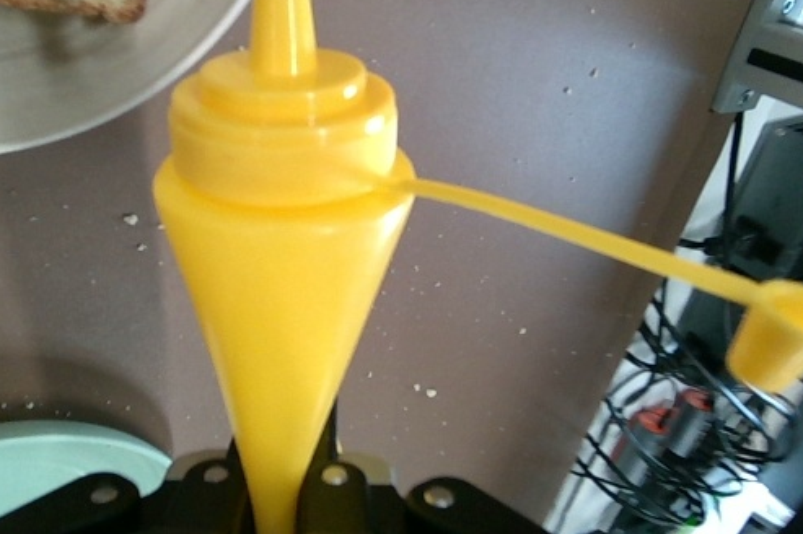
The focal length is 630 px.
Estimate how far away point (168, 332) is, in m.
0.28
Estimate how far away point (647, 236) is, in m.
0.46
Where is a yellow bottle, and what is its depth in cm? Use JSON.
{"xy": [284, 225], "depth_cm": 9.6}
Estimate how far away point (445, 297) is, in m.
0.37
